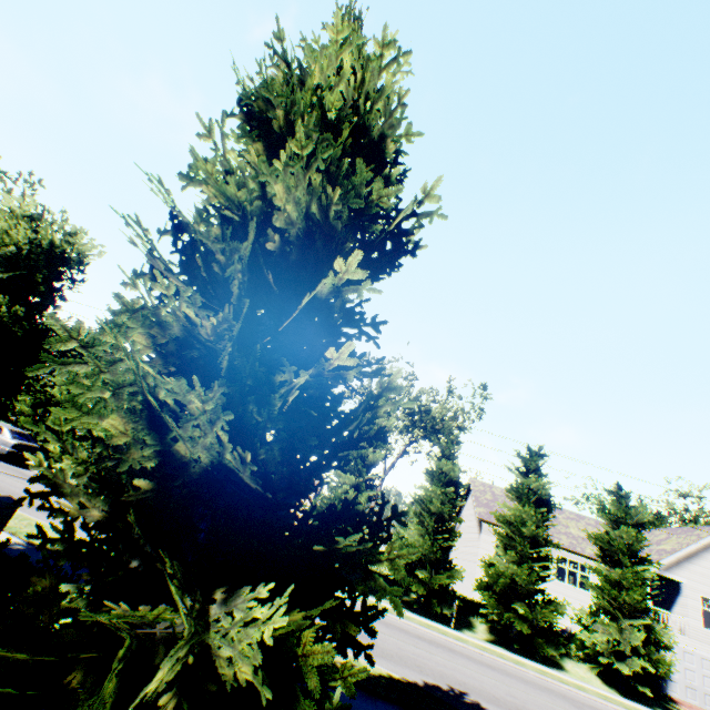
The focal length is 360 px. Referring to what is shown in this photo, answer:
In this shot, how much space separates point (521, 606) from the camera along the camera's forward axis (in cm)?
1923

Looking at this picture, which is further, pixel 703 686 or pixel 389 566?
pixel 703 686

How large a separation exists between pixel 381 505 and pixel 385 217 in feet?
13.8

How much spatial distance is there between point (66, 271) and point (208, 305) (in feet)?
18.6

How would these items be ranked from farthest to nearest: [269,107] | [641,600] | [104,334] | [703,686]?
1. [703,686]
2. [641,600]
3. [269,107]
4. [104,334]

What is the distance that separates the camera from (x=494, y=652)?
1636 centimetres

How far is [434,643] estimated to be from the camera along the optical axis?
14.0m

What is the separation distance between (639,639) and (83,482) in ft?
85.2

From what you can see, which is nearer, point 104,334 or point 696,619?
point 104,334

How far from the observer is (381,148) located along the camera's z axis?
17.7 ft

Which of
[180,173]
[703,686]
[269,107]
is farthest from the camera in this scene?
[703,686]

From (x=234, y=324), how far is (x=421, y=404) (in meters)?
39.5

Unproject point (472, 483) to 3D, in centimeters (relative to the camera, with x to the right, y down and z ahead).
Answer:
(1206, 1321, 3659)

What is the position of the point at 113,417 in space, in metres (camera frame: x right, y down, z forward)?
(-2.09, 0.54, 3.08)

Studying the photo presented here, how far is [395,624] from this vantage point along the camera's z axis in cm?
1507

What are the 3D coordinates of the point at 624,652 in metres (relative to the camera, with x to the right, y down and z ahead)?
(14.41, 15.96, 19.02)

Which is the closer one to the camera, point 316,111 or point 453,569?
point 316,111

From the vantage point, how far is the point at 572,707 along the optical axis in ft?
40.1

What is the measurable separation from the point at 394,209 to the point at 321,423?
381 centimetres

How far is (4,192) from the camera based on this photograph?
23.4ft

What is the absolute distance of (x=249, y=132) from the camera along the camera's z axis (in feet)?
17.2

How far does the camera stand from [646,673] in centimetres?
1844

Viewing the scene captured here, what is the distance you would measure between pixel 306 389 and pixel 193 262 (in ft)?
7.08
